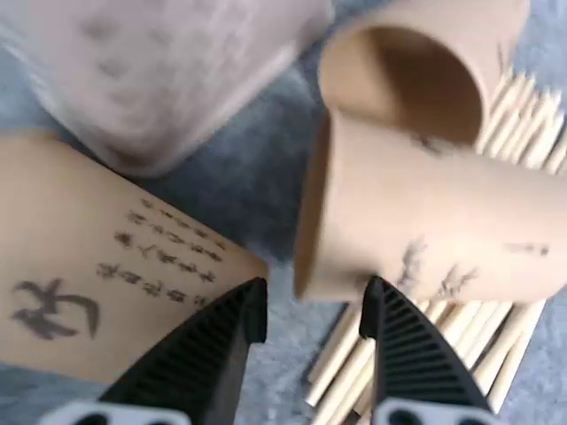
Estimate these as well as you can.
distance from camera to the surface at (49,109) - 166 mm
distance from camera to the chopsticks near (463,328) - 188 mm
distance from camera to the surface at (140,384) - 83 mm
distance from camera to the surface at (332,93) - 192 mm
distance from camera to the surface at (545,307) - 201 mm
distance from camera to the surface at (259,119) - 189 mm
